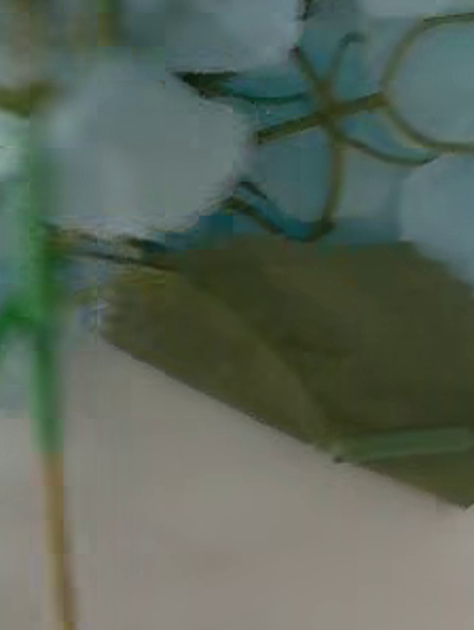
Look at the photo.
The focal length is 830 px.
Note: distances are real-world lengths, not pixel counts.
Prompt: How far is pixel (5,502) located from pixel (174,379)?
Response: 48 mm.

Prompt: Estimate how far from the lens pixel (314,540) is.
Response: 196 mm.

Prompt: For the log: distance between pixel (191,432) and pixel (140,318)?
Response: 30 mm.

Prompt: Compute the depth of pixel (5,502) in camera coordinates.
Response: 187 mm.

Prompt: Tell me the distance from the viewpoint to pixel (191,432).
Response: 196 mm.

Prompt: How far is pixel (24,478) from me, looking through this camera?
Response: 189 mm.

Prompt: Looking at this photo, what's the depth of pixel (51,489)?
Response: 189 mm.

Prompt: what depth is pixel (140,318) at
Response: 191 mm.

